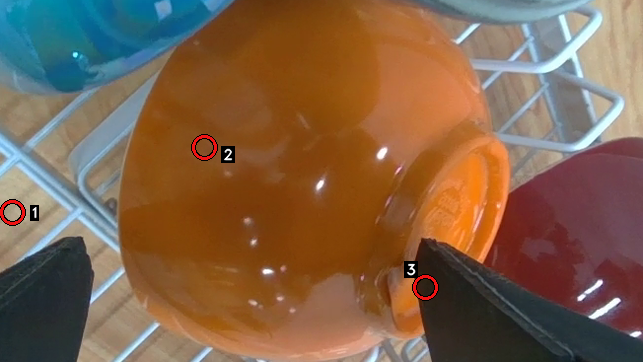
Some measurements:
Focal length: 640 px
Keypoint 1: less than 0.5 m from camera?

yes

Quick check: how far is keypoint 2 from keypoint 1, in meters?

0.115 m

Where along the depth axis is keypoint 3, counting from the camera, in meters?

0.145 m

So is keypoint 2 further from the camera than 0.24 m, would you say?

no

